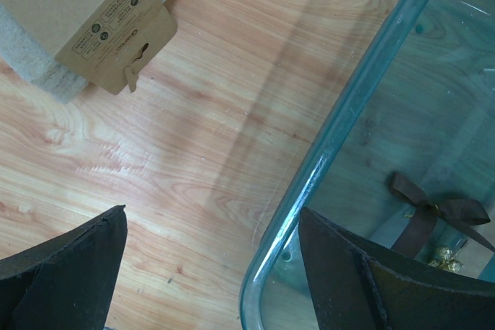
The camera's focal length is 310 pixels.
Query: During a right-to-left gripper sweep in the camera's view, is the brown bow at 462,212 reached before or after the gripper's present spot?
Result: before
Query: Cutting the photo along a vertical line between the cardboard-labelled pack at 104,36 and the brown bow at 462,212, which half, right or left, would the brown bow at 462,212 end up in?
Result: right
